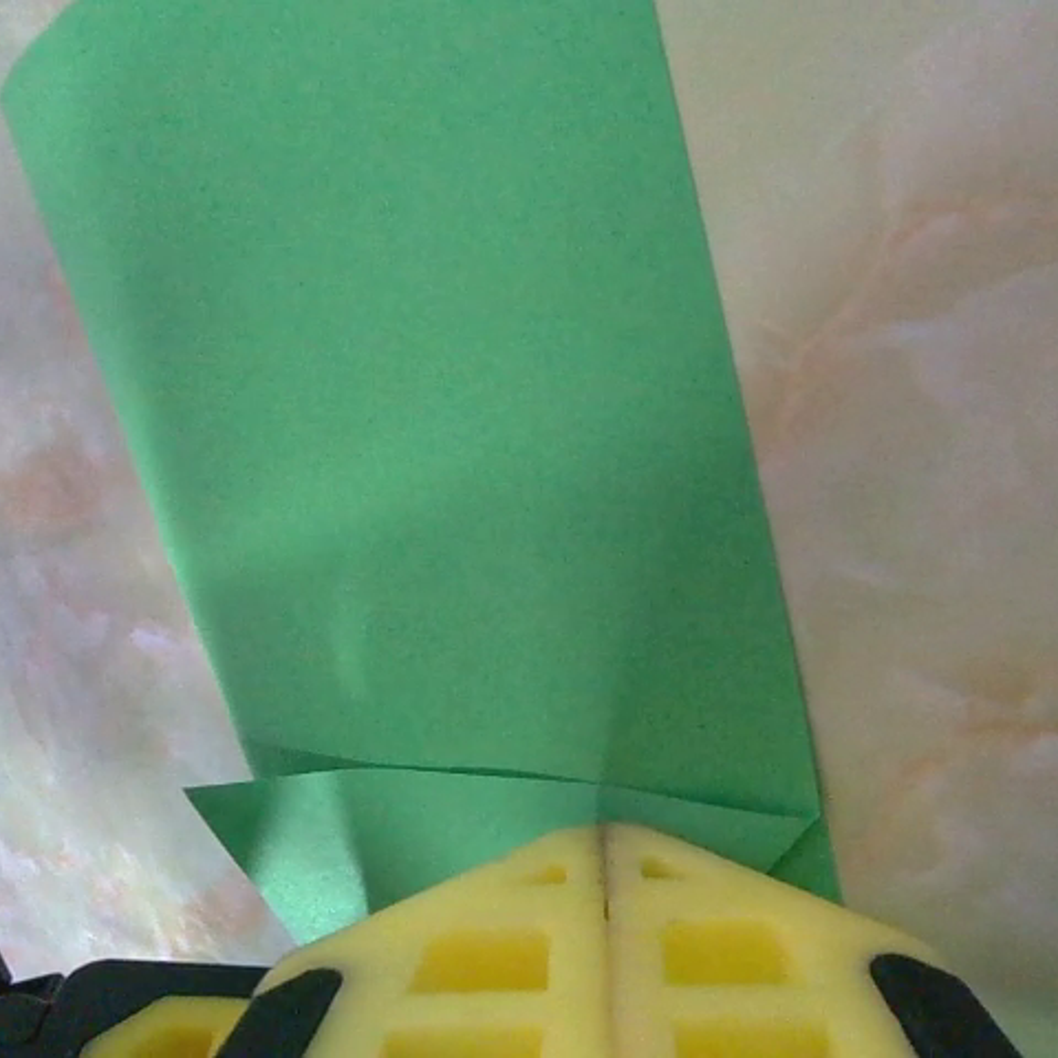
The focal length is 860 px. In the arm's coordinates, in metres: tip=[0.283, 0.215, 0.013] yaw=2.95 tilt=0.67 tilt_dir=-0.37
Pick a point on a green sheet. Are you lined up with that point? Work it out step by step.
Green sheet: at (384, 252)
Going straight down, the gripper lands at: (616, 855)
Gap right in the picture ≈ -0.027 m
Gap up in the picture ≈ 0.064 m
Picture right, in the arm's axes = (cos(yaw), sin(yaw)) = (cos(2.95), sin(2.95)) = (-0.982, 0.190)
Picture up, in the arm's axes = (-sin(yaw), cos(yaw)) = (-0.190, -0.982)
Move = gap right · picture right + gap up · picture up = -0.027 · (-0.982, 0.190) + 0.064 · (-0.190, -0.982) = (0.014, -0.068) m
Goal = tip + move = (0.283, 0.215) + (0.014, -0.068) = (0.297, 0.147) m
Distance to move = √(0.014² + (-0.068)²) = 0.069 m
Lined up (within 0.02 m)? 0.069 ≥ 0.02, so no
